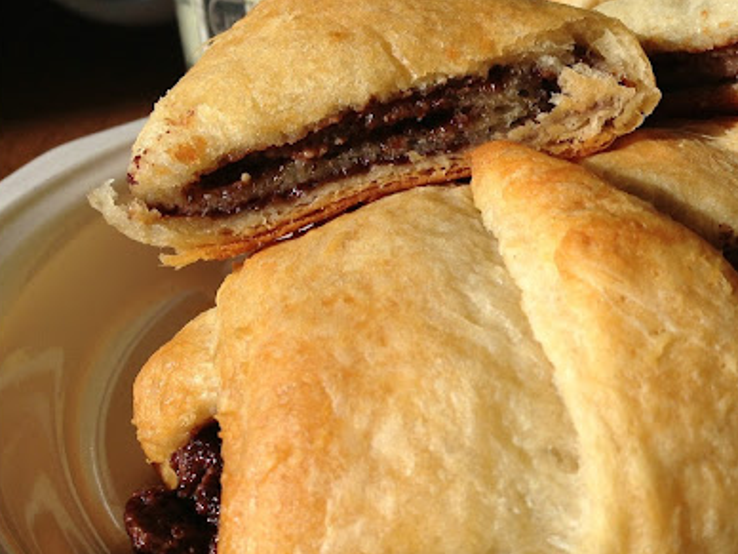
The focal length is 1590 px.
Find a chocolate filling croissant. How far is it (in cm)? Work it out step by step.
Position in the image: (369, 105)
Edges: (90, 197), (626, 31)
Span in the image = √((626 − 90)² + (197 − 31)²) = 561 px
Actual span ≈ 7.0 cm
Depth = focal length × actual span ÷ span in the image = 1590 × 7.0 ÷ 561 = 19.8 cm
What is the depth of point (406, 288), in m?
0.182
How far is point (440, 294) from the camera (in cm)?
18.1
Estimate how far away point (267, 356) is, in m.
0.181
